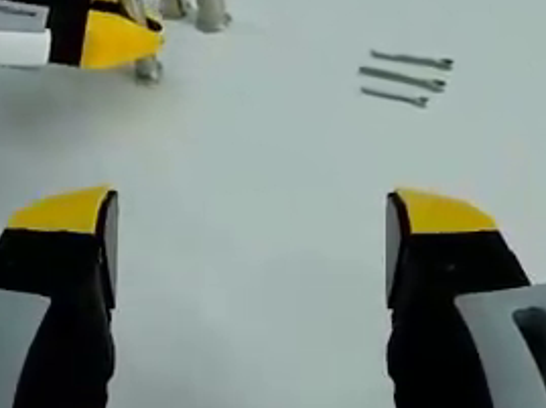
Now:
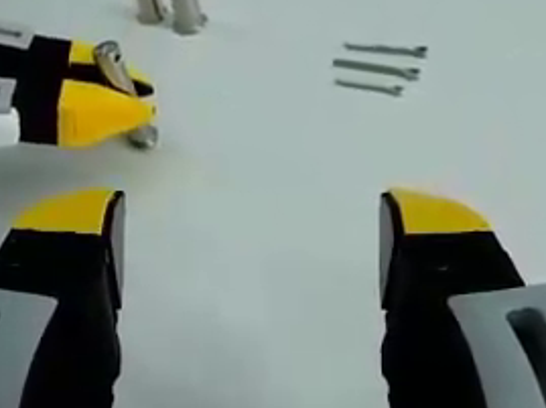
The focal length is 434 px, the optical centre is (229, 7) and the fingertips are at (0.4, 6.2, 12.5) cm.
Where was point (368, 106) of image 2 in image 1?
[391, 115]
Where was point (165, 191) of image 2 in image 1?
[170, 178]
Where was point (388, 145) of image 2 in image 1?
[408, 152]
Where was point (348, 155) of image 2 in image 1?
[364, 160]
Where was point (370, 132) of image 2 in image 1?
[391, 141]
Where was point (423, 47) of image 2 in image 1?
[448, 60]
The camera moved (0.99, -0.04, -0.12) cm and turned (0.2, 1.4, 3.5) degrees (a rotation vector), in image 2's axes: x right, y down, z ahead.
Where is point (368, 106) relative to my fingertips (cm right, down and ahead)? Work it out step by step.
Match in image 1: (391, 115)
Lens distortion: too large to triangulate
Depth by eye ≈ 22.0 cm
Right of the camera ≈ 7.4 cm
Down from the camera ≈ 5.3 cm
From the fingertips = (right, down, depth) - fingertips = (7.4, 5.3, 22.0) - (0.4, 6.2, 12.5) = (7.0, -0.9, 9.5) cm
Between the fingers? no
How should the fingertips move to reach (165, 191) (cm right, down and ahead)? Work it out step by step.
Match in image 1: (170, 178)
Lens distortion: too large to triangulate
Depth by eye ≈ 19.6 cm
Right of the camera ≈ -3.1 cm
Down from the camera ≈ 9.0 cm
From the fingertips = (right, down, depth) - fingertips = (-3.1, 9.0, 19.6) - (0.4, 6.2, 12.5) = (-3.5, 2.8, 7.1) cm
Between the fingers? no
